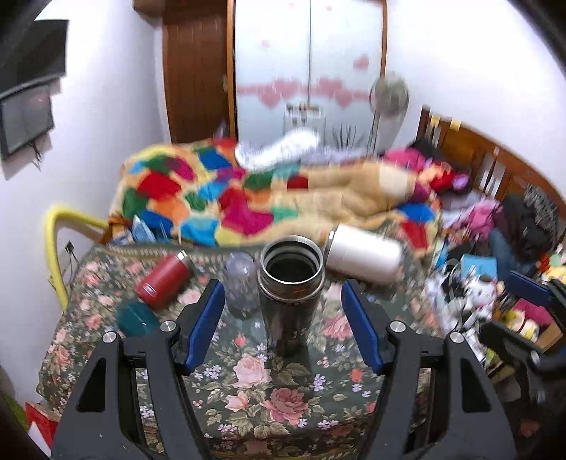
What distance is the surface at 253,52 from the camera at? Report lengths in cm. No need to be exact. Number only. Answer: 153
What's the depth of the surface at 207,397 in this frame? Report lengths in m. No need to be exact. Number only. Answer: 0.24
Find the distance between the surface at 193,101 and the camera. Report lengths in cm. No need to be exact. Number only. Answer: 223
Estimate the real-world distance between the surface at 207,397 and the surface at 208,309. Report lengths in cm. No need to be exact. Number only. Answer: 27
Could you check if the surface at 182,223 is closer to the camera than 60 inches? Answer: Yes
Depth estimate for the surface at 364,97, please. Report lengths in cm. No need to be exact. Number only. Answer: 187
